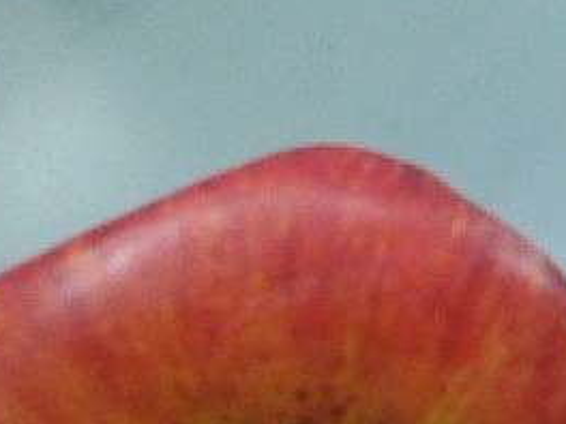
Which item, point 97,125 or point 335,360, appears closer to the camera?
point 335,360

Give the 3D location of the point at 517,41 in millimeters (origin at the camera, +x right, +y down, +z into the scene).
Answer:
(291, -213, 1322)

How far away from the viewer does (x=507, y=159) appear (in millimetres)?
1240

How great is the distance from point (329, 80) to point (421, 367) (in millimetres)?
1280

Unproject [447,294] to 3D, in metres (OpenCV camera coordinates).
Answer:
(0.013, 0.006, 0.083)

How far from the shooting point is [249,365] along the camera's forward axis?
0.080 m

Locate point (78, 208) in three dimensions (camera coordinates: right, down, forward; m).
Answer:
(-0.256, -0.004, 1.331)

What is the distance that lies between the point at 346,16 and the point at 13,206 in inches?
19.46

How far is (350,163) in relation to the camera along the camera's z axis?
91mm

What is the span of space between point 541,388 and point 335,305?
0.017m

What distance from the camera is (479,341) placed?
0.269ft

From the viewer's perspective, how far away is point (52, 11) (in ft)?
4.892

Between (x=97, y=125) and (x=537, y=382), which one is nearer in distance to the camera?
(x=537, y=382)

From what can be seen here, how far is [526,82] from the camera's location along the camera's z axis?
4.229 feet

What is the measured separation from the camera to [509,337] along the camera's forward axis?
83 mm

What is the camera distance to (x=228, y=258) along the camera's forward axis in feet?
0.271

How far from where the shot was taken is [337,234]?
8.4 cm

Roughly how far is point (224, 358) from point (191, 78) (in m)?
1.329

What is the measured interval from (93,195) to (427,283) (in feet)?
4.191
